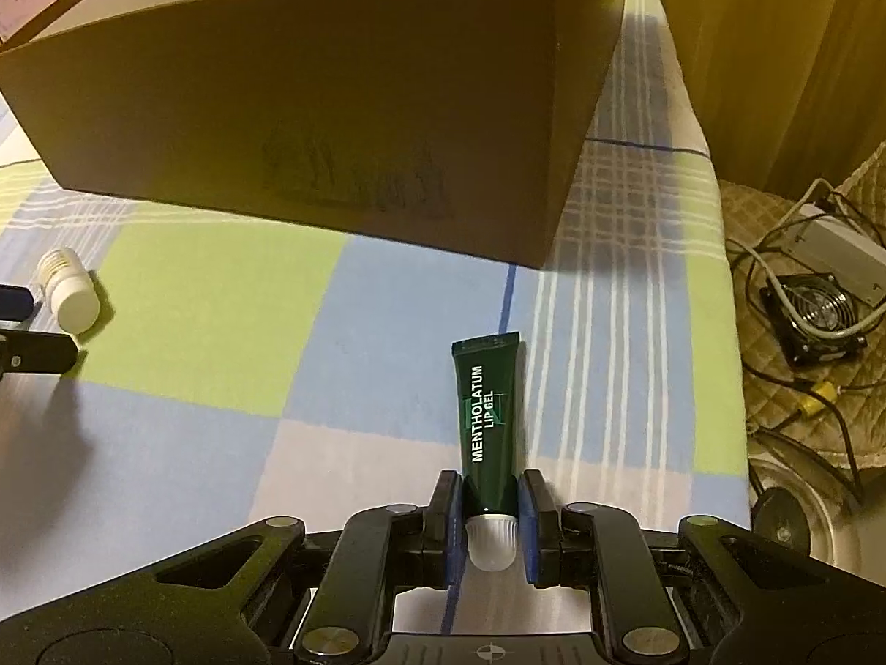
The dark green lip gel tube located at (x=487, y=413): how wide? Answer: 1.5 cm
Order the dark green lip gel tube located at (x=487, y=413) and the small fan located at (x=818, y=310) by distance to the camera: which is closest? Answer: Looks like the dark green lip gel tube.
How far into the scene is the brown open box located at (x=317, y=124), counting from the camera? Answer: 18.2 cm, roughly.
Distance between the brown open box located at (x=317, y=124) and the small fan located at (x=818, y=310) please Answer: Estimated: 57.4 cm.
